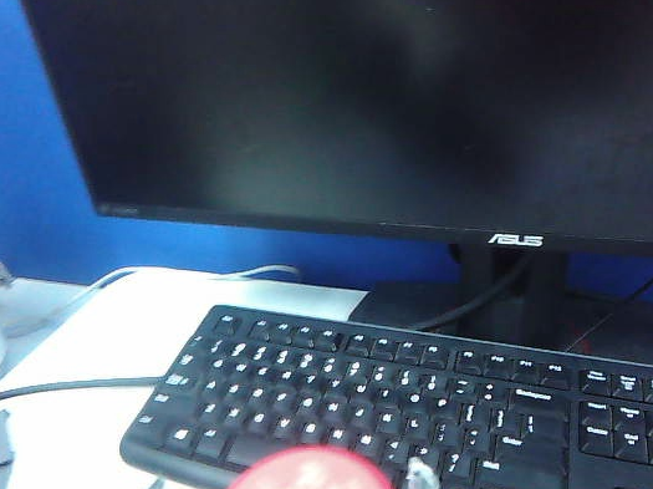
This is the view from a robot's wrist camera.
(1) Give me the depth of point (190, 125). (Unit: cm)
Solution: About 36.2 centimeters.
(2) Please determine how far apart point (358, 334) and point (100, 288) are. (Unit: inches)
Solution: About 13.8 inches.
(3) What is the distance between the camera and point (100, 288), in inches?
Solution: About 25.2 inches.
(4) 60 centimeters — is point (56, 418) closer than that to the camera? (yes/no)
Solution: Yes.
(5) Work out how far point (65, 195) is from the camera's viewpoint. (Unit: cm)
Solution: About 59.7 centimeters.
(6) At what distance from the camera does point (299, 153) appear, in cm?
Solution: About 34.9 centimeters.
